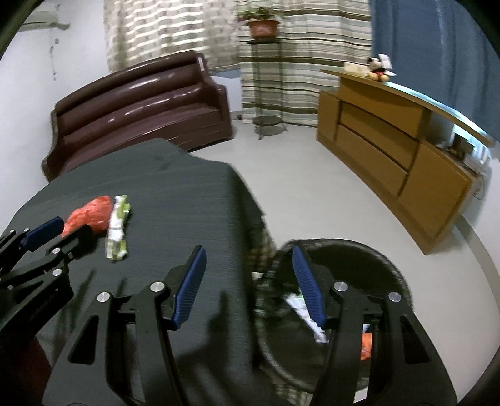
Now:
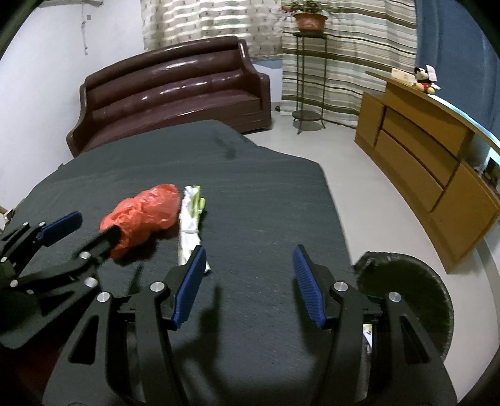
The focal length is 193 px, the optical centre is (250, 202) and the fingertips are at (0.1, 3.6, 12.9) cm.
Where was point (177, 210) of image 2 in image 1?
[109, 214]
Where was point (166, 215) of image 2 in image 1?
[102, 218]
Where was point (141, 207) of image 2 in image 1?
[85, 214]
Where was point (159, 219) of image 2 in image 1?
[97, 221]
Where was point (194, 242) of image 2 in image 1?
[118, 237]
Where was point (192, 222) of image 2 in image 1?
[118, 222]
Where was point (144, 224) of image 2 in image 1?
[87, 225]
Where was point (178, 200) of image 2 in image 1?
[111, 206]
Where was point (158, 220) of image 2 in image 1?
[97, 222]
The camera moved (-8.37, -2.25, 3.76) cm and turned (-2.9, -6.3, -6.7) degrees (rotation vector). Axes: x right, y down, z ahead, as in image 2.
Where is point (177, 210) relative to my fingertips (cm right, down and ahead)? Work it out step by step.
Match in image 1: (109, 214)
Lens distortion: too large to triangulate
Depth by eye ≈ 18.0 cm
Right of the camera ≈ -7.2 cm
Down from the camera ≈ 0.8 cm
From the fingertips = (right, down, depth) − fingertips = (-7.2, 0.8, 18.0) − (0.1, 3.6, 12.9) = (-7.3, -2.8, 5.1) cm
Would closing now pinch that exact spot? no
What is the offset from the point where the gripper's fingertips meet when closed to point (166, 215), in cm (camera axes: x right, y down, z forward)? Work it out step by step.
Match in image 1: (102, 218)
Lens distortion: too large to triangulate
Depth by eye ≈ 16.6 cm
Right of the camera ≈ -7.7 cm
Down from the camera ≈ 1.2 cm
From the fingertips = (right, down, depth) − fingertips = (-7.7, 1.2, 16.6) − (0.1, 3.6, 12.9) = (-7.8, -2.4, 3.7) cm
Would closing now pinch that exact spot? no
